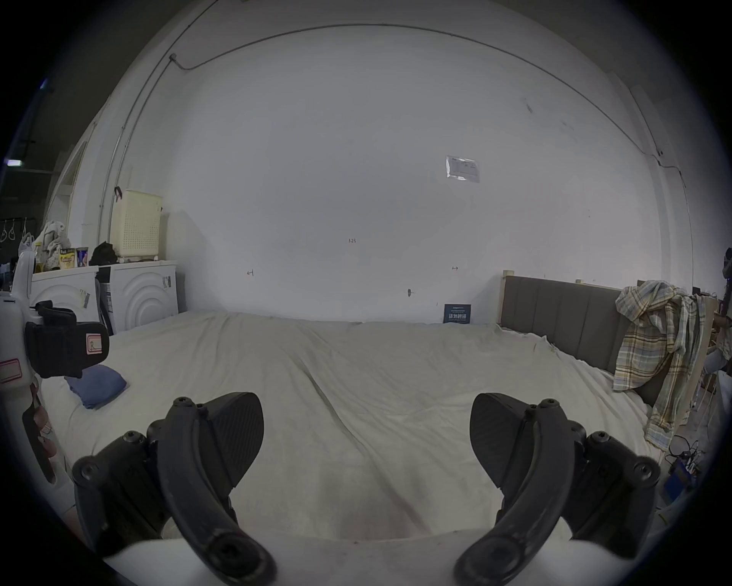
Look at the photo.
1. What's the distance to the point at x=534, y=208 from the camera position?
The depth is 114 centimeters.
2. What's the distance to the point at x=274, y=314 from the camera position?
The depth is 126 centimeters.
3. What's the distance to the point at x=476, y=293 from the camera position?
The depth is 122 centimeters.
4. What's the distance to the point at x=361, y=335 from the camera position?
The depth is 95 centimeters.
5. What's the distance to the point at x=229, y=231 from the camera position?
The depth is 120 centimeters.
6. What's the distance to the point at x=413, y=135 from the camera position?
The depth is 111 centimeters.
